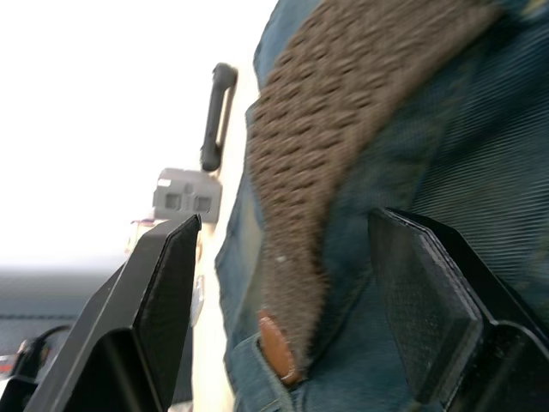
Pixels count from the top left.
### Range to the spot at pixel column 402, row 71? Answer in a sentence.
That's 8.0 cm.

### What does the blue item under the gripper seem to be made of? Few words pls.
Denim-like fabric

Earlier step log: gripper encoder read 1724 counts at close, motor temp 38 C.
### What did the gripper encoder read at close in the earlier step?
1724 counts

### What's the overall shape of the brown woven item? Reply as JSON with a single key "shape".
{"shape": "long curved strip"}

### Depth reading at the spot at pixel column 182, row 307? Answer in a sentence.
I'd say 7.9 cm.

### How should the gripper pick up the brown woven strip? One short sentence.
Pinch it across its narrow width and lift slowly, without catching the blue fabric underneath.

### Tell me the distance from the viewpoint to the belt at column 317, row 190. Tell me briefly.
Roughly 9.0 cm from the viewpoint.

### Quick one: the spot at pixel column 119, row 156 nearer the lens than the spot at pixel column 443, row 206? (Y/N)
N

